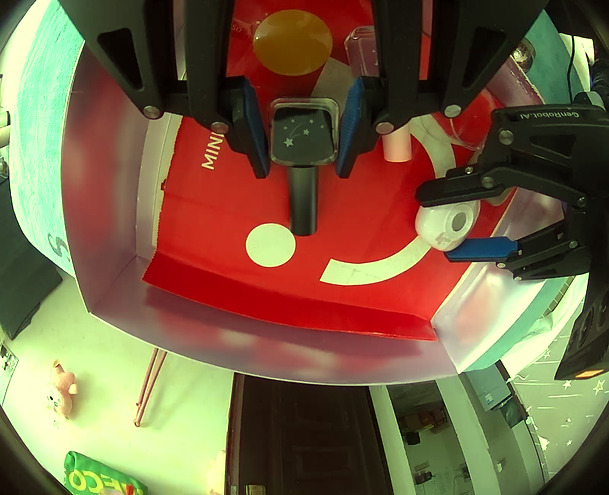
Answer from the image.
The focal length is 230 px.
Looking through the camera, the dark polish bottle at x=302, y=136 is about 9.8 cm away.
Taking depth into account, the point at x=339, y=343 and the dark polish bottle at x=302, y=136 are 13.5 cm apart.
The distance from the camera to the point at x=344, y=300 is 17.2 cm.
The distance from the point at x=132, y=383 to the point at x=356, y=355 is 102.8 cm.
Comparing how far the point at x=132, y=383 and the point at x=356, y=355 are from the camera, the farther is the point at x=132, y=383.
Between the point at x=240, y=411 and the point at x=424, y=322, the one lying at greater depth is the point at x=240, y=411.
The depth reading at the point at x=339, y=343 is 15.0 cm.
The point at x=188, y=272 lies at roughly 13.8 cm from the camera.
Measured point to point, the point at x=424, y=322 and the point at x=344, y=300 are 9.5 cm apart.
